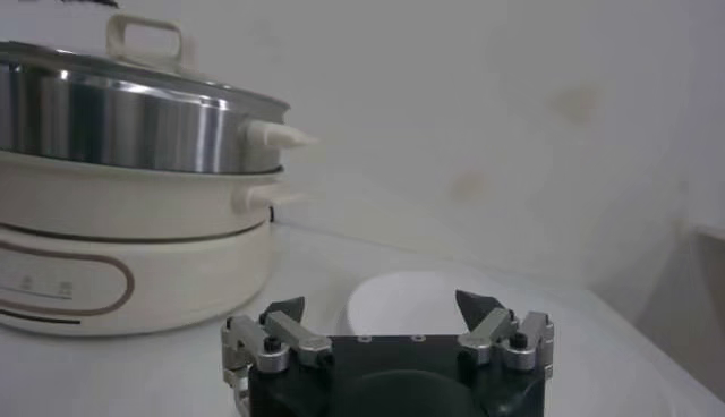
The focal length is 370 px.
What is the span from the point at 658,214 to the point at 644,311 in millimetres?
181

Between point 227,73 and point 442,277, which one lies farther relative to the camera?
point 227,73

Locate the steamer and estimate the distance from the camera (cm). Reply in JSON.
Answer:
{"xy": [125, 125], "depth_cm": 27.3}

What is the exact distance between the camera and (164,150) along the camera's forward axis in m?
0.29

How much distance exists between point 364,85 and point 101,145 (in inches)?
19.85

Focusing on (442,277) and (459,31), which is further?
(459,31)

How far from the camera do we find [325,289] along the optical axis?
0.49m

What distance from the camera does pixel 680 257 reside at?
662 mm

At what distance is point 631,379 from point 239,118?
0.46 metres

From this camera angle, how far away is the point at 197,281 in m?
0.34

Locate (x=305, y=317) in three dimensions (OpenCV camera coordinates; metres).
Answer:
(-0.066, 0.113, 0.413)

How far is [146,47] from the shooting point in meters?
0.76

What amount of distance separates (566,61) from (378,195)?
15.70 inches

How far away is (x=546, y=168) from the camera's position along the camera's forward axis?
666 mm

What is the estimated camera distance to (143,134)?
0.28 metres

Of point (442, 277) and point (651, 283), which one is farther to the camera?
point (651, 283)

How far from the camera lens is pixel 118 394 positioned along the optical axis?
10.43 inches

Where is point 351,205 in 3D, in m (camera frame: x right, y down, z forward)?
(-0.026, -0.019, 0.726)
